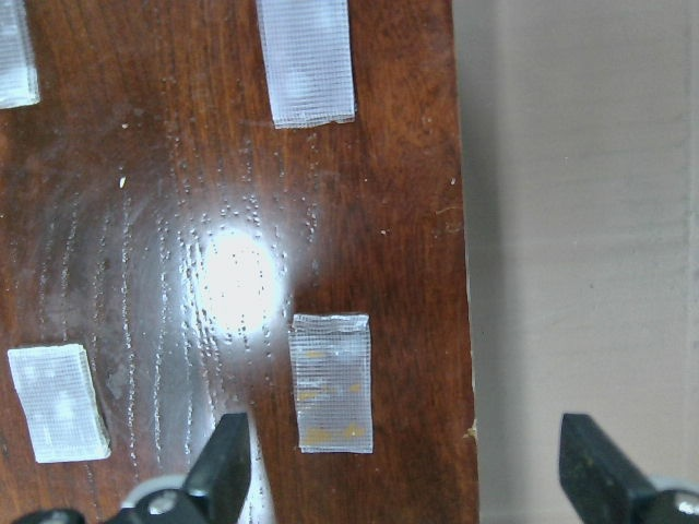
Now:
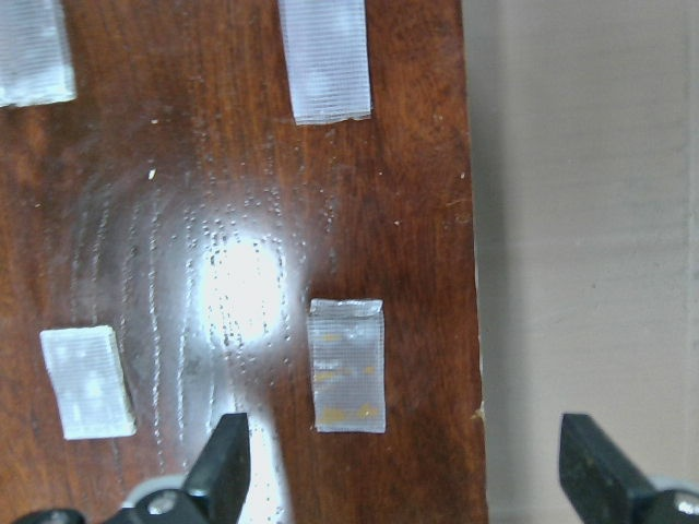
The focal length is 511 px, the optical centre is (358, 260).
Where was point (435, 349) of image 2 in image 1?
[425, 366]
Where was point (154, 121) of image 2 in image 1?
[124, 126]
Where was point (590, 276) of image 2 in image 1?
[587, 277]
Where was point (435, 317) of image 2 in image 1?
[425, 331]
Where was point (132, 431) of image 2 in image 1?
[106, 454]
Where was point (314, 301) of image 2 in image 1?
[296, 316]
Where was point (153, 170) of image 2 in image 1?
[124, 178]
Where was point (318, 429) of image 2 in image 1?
[302, 450]
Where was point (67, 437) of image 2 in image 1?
[38, 460]
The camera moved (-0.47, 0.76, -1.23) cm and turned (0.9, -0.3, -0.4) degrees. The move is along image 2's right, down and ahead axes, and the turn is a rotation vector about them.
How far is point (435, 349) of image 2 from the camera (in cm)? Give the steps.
Same point in image 1: (425, 366)
Lens distortion: small
Without the rotation = (425, 366) rotated by (-0.9, 0.3, 0.4) degrees = (427, 375)
Shift in y = 375 - 349 = 26 px
Pixels from centre = 375 - 260 = 115 px
Depth = (focal length · move down - pixels from centre · move ahead) / shift = (511 · 0.76 - 115 · (-1.23)) / 26 = (388.36 - (-141.45)) / 26 = 529.81 / 26 = 20.4 cm
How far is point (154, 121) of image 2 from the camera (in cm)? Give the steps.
Same point in image 1: (124, 126)
Lens distortion: small
Without the rotation = (124, 126) rotated by (-0.9, 0.3, 0.4) degrees = (129, 133)
Shift in x = 129 - 154 = -25 px
Pixels from centre = 129 - 358 = -229 px
Depth = (focal length · move right - pixels from centre · move ahead) / shift = (511 · (-0.47) - (-229) · (-1.23)) / (-25) = (-240.17 - 281.67) / (-25) = -521.84 / (-25) = 20.9 cm
